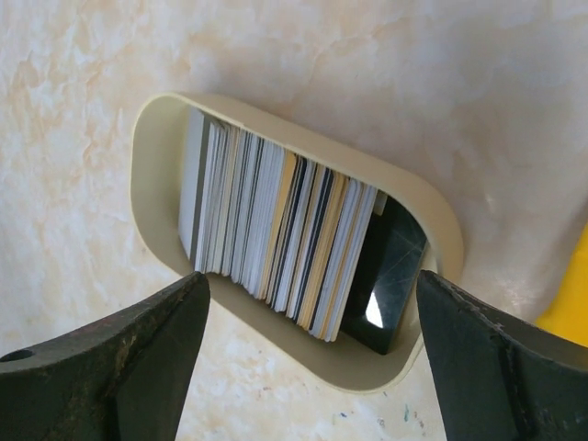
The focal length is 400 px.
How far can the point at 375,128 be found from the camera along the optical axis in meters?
0.188

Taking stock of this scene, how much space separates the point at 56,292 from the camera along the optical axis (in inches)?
17.99

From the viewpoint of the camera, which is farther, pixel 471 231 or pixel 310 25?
pixel 310 25

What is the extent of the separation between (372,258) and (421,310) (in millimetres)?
48

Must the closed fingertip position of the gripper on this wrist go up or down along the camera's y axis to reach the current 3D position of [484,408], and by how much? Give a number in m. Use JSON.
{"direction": "down", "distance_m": 0.021}

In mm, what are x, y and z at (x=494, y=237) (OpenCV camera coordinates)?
(87, 7, 166)

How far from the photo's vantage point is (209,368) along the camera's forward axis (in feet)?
1.036

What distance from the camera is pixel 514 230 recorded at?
0.527 feet

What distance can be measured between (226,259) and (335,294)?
6.9 centimetres

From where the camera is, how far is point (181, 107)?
0.229 meters

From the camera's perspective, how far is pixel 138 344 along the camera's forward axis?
92mm

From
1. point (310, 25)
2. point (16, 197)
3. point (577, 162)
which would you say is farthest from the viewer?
point (16, 197)

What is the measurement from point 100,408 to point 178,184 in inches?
7.95

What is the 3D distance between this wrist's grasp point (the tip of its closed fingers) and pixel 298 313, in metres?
0.062

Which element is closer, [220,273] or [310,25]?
[310,25]

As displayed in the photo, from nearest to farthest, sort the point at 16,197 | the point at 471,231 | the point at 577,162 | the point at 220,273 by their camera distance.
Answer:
the point at 577,162 < the point at 471,231 < the point at 220,273 < the point at 16,197

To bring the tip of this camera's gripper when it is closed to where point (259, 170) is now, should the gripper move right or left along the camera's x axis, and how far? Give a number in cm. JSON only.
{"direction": "left", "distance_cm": 2.4}

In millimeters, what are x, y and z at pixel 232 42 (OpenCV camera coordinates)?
(-34, -101, 229)

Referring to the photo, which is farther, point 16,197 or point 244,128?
point 16,197

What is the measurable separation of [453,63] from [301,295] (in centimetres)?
12.7

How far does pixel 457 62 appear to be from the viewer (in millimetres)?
160

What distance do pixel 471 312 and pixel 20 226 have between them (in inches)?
20.41

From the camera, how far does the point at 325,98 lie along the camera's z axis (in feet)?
0.660

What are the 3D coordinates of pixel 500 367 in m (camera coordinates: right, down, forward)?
(0.043, 0.031, 0.079)

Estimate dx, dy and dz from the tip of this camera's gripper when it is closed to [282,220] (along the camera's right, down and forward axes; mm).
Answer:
(-13, -21, 48)

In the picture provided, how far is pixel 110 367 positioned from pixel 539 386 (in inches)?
3.14

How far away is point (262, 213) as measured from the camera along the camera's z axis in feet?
0.668
